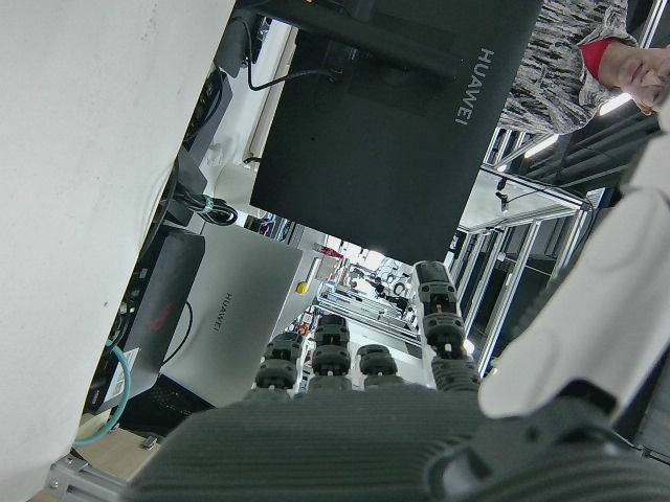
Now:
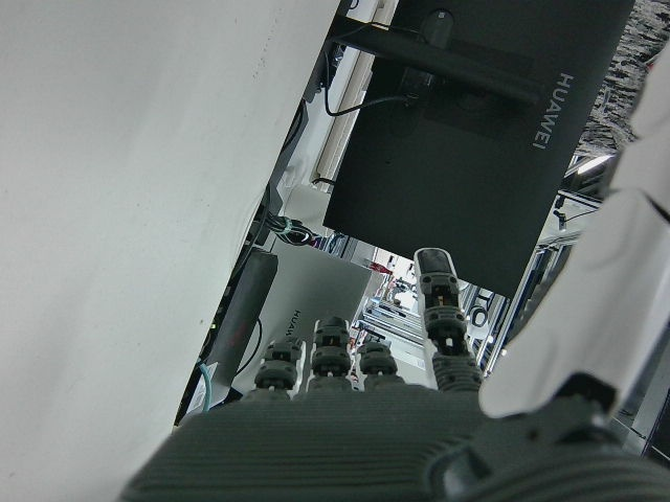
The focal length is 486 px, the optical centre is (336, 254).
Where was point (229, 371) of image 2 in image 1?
[155, 357]
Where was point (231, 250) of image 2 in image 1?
[136, 228]
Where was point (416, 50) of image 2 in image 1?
[338, 22]
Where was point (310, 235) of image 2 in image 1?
[235, 215]
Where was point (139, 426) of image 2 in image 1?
[35, 415]
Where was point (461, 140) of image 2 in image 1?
[385, 116]
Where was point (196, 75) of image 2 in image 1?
[62, 32]
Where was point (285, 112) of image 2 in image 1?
[190, 81]
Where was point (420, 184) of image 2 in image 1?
[346, 161]
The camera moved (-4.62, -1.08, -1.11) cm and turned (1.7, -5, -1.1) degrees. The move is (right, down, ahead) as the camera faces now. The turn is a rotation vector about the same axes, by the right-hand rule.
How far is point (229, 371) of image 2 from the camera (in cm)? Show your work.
Match in image 1: (155, 357)
Lens distortion: small
With the camera's turn undone = (155, 357) rotated by (-1.7, 5, 1.1) degrees = (199, 366)
Shift in x = 199 - 229 = -30 px
Pixels from centre = 199 - 336 = -137 px
Depth = (focal length × move right - pixels from centre × move ahead) / shift = (486 × (-4.62) - (-137) × (-1.11)) / (-30) = (-2245.32 - 152.07) / (-30) = -2397.39 / (-30) = 79.9 cm
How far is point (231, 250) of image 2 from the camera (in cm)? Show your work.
Match in image 1: (136, 228)
Lens distortion: small
With the camera's turn undone = (136, 228) rotated by (-1.7, 5, 1.1) degrees = (185, 240)
Shift in x = 185 - 231 = -46 px
Pixels from centre = 185 - 336 = -151 px
Depth = (focal length × move right - pixels from centre × move ahead) / shift = (486 × (-4.62) - (-151) × (-1.11)) / (-46) = (-2245.32 - 167.61) / (-46) = -2412.93 / (-46) = 52.5 cm
